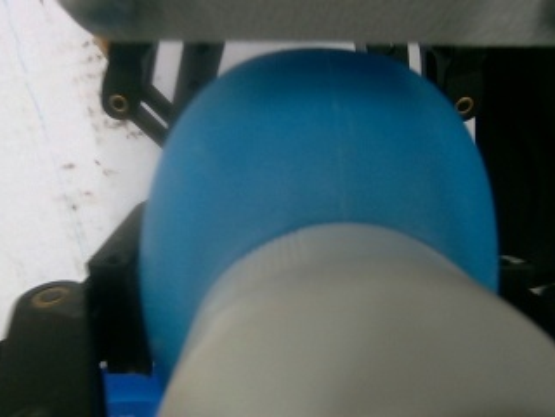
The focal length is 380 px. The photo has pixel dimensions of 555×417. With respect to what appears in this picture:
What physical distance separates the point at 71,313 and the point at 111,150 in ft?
0.712

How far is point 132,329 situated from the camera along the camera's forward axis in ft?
0.292

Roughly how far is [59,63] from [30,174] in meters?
0.087

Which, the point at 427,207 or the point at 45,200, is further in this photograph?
the point at 45,200

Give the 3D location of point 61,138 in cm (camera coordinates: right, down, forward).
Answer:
(-15.9, -5.2, 26.6)

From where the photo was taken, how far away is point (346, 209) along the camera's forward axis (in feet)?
0.241

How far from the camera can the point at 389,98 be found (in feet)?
0.272

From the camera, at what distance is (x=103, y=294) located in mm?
88

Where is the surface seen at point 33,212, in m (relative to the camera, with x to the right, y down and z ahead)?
(-0.192, 0.003, 0.283)

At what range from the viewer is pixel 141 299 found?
8.9cm

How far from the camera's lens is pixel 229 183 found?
76mm

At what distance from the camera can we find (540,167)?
14.80 inches

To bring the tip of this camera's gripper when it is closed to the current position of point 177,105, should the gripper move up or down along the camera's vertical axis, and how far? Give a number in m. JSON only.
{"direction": "up", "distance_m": 0.036}

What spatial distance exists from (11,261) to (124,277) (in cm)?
27.8

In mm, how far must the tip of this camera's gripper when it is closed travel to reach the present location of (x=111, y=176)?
206

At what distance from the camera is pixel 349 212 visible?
73 mm

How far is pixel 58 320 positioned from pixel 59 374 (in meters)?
0.016

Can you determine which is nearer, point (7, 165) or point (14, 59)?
point (14, 59)

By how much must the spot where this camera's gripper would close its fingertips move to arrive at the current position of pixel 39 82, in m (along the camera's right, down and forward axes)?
(-0.171, -0.097, 0.141)

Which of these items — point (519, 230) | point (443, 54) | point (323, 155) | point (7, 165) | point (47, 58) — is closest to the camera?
point (323, 155)

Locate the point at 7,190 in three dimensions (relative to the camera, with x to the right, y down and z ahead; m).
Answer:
(-0.210, -0.014, 0.278)

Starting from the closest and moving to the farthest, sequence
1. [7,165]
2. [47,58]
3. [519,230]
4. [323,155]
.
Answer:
[323,155], [47,58], [7,165], [519,230]

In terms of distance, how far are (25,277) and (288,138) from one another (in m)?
0.317

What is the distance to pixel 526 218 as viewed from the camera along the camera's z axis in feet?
1.290

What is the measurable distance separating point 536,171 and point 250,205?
1.311 feet

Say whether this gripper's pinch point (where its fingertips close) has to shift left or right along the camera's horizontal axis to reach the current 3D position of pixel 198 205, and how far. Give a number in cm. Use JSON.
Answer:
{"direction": "left", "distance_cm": 1.9}

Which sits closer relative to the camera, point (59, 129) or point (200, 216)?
point (200, 216)
